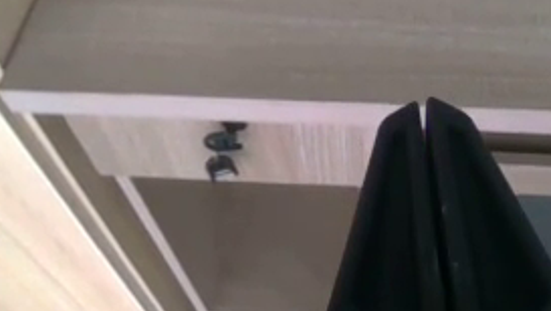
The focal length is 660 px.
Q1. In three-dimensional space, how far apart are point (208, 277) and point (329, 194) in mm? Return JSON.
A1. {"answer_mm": 258}

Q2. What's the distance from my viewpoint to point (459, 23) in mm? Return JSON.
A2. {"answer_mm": 532}

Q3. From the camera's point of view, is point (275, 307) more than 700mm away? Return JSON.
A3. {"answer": true}

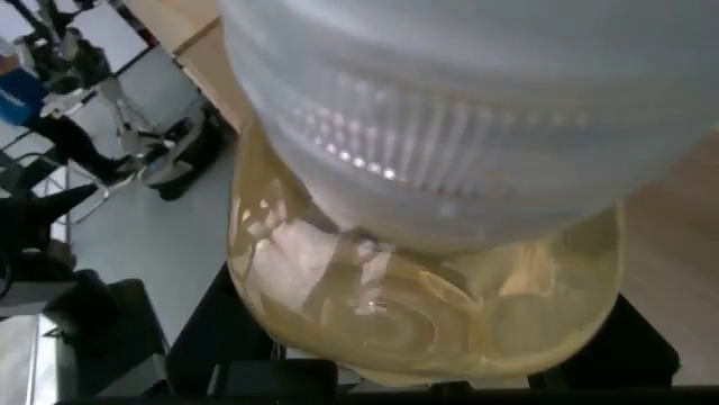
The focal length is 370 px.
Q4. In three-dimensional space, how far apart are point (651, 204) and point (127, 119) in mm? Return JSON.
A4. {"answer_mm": 2426}

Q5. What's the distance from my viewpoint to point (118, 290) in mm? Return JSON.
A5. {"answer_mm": 607}

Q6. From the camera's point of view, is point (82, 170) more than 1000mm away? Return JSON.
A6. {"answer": true}

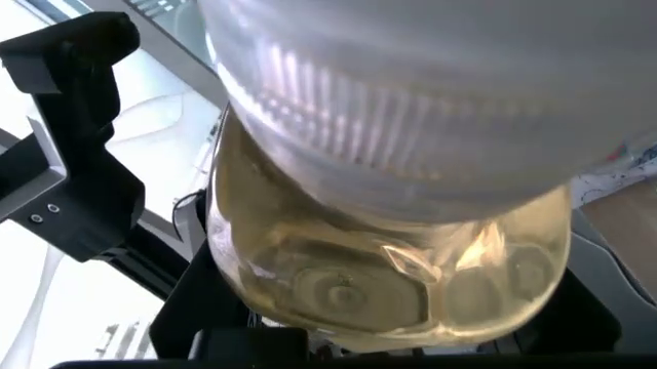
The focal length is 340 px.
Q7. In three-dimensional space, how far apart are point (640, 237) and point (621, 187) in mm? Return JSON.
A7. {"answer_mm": 76}

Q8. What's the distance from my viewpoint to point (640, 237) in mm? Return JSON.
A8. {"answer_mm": 455}

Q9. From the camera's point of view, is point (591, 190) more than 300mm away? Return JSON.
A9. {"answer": true}

